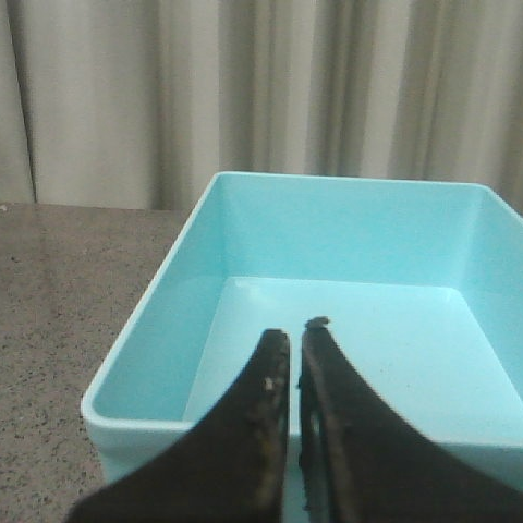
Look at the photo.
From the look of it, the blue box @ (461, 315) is 454 mm from the camera.
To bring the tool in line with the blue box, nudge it right.
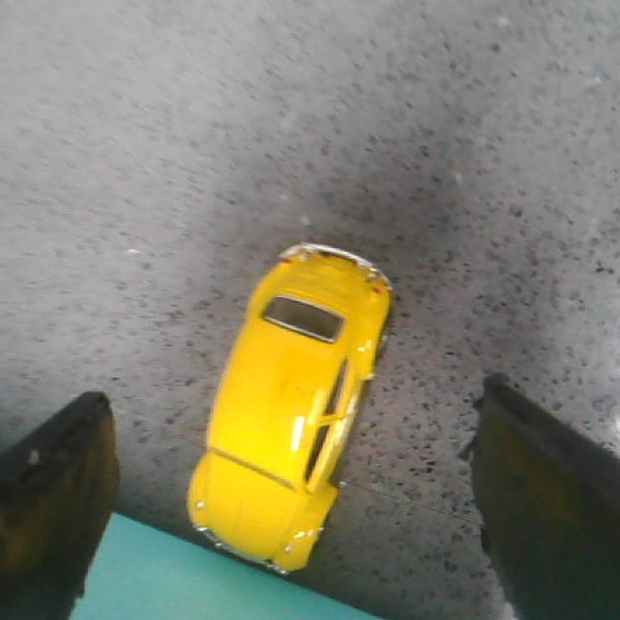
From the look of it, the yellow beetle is 182 mm from the camera.
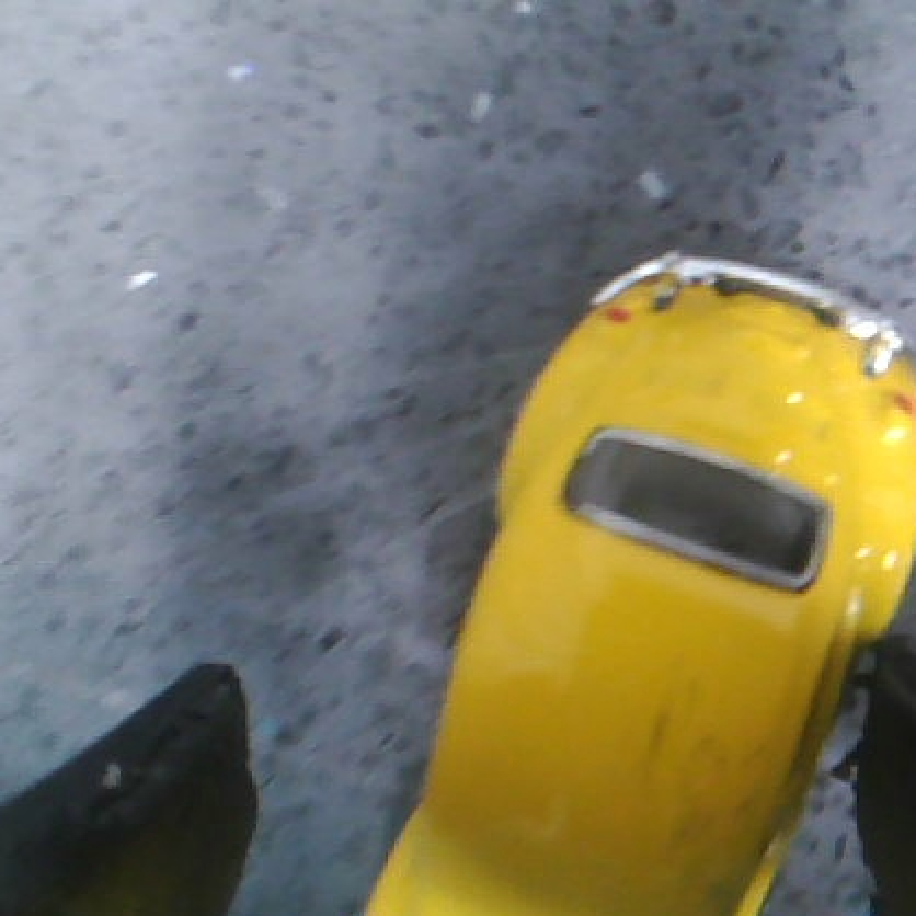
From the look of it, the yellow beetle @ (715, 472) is 99 mm from the camera.
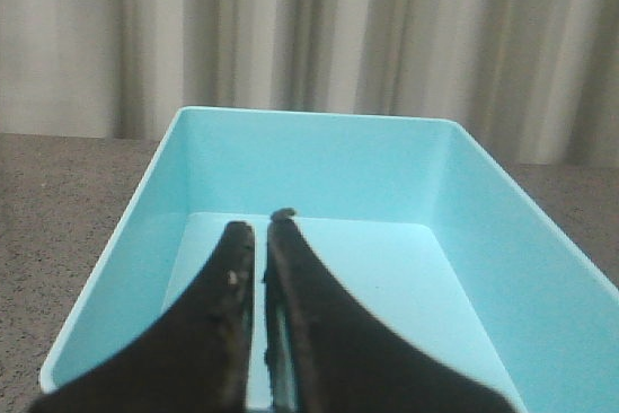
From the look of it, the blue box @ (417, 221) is 501 mm from the camera.
